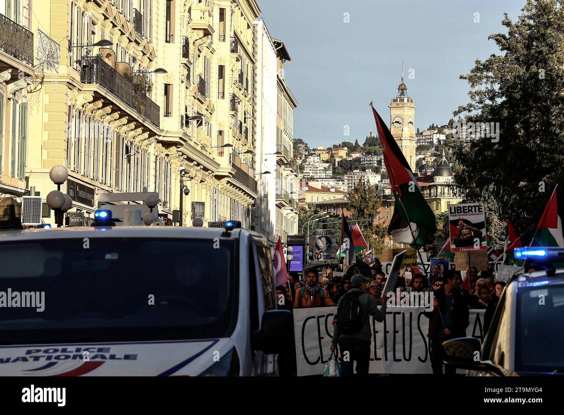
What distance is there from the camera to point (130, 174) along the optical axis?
41.7 metres

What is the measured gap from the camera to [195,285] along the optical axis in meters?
6.14

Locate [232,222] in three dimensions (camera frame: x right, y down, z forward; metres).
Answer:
(-0.33, 0.10, 6.74)

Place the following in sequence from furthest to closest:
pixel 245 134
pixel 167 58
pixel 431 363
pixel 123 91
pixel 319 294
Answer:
pixel 245 134
pixel 167 58
pixel 123 91
pixel 319 294
pixel 431 363

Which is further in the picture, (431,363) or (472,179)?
(472,179)

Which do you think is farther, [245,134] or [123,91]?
[245,134]

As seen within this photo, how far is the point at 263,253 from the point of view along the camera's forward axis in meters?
7.52

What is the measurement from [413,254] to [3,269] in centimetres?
2416

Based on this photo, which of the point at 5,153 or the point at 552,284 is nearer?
the point at 552,284

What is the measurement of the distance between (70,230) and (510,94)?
35.0 meters

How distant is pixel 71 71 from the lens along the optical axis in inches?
1270

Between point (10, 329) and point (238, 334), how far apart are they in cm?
129

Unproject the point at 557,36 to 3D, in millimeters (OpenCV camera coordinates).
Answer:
(10562, -6540, 39469)

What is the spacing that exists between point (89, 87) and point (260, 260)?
27368 millimetres

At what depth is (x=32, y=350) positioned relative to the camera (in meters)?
5.49

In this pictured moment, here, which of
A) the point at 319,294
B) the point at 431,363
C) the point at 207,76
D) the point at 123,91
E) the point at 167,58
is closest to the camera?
the point at 431,363

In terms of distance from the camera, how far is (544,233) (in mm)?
20609

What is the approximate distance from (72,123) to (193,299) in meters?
27.2

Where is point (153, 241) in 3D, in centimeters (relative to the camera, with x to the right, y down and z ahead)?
(-78, 21, 629)

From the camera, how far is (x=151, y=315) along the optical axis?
19.5 ft

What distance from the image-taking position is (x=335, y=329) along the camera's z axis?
14523mm

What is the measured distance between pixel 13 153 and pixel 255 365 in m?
23.9

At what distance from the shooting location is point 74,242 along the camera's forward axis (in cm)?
625
